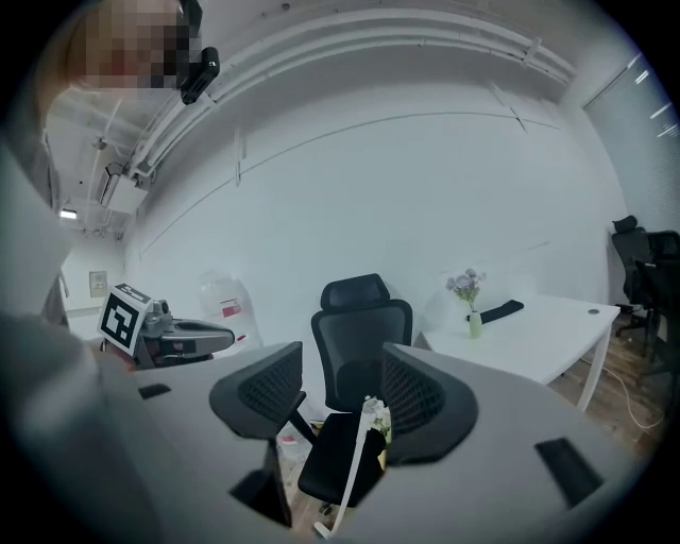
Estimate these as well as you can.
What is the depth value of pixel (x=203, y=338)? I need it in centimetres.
about 16 cm
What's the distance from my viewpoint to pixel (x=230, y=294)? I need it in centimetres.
about 90 cm
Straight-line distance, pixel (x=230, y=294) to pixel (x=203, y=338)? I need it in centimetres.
about 91 cm
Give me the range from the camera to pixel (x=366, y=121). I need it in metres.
about 0.84 m
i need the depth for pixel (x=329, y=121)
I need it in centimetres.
about 89 cm
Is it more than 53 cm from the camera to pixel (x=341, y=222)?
yes
